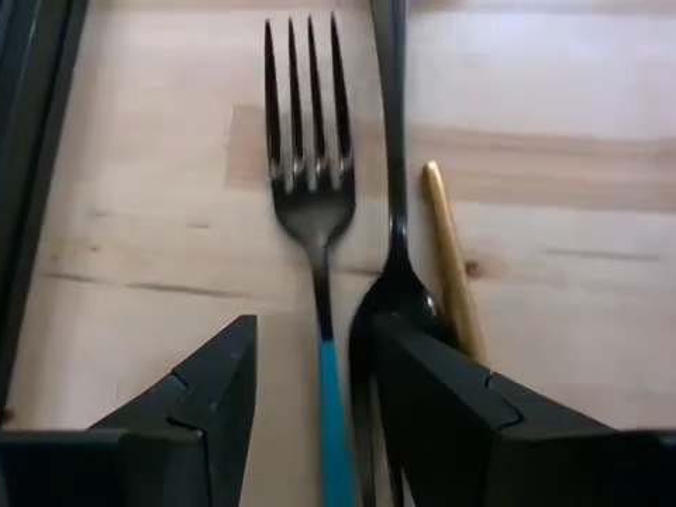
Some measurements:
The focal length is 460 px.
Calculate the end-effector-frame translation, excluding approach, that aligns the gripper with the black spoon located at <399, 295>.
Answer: Right by 1.9 centimeters and up by 0.9 centimeters.
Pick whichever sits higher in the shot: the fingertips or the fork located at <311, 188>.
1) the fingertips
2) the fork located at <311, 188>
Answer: 2
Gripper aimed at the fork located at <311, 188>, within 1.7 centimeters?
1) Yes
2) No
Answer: 2
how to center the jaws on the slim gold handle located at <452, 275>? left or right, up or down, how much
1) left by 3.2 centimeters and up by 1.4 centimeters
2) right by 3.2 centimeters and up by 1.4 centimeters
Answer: 2
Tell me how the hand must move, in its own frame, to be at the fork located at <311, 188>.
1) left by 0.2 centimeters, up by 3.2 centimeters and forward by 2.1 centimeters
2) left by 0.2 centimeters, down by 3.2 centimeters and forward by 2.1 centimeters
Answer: 1
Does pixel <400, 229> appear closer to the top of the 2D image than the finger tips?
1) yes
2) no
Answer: 1
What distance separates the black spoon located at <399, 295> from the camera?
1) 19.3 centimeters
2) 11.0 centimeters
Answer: 2
